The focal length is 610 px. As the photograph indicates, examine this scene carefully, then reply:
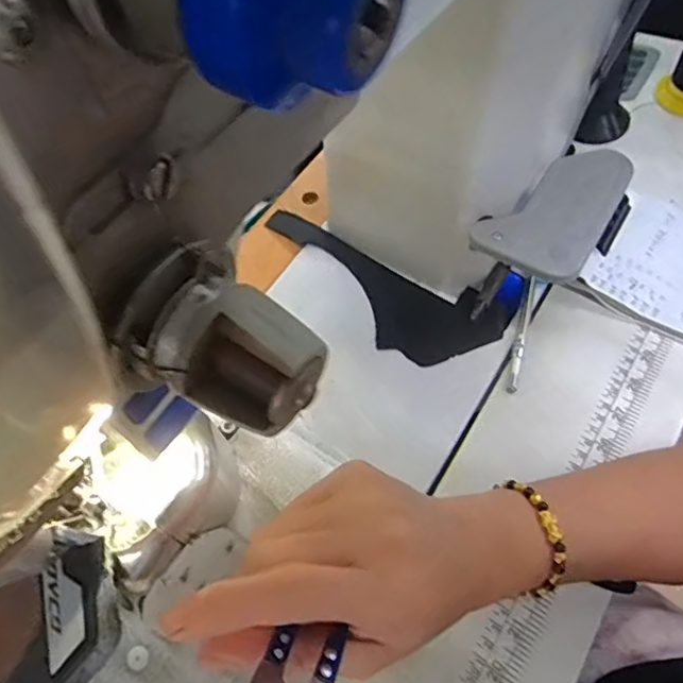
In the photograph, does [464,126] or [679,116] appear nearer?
[464,126]

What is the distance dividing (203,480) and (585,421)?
0.930ft

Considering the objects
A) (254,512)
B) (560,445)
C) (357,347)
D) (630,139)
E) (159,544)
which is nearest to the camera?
(159,544)

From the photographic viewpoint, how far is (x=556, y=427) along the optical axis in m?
0.417

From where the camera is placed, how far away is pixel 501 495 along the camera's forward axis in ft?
0.962

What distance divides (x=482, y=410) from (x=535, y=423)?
0.120ft

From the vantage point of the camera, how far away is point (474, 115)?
1.044 feet

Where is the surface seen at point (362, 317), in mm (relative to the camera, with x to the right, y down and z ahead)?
(16, -19, 468)

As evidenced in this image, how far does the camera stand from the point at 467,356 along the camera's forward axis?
45.6cm

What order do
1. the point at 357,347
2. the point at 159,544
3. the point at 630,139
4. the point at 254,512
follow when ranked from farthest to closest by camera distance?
the point at 630,139
the point at 357,347
the point at 254,512
the point at 159,544

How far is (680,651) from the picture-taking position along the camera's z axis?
50.6 cm

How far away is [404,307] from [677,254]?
0.694ft

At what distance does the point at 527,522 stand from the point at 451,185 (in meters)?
0.207

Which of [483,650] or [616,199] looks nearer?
[483,650]

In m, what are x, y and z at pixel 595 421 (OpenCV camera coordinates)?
(0.174, 0.054, 0.418)

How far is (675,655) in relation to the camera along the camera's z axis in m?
0.502

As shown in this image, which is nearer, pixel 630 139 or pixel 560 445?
pixel 560 445

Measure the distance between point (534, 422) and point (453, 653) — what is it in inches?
6.12

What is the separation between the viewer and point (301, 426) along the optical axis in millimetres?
431

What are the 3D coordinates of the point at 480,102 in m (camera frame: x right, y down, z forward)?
(0.071, -0.122, 0.308)

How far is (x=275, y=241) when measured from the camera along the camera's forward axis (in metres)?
0.509

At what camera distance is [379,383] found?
1.456ft

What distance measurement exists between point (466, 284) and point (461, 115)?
0.180m
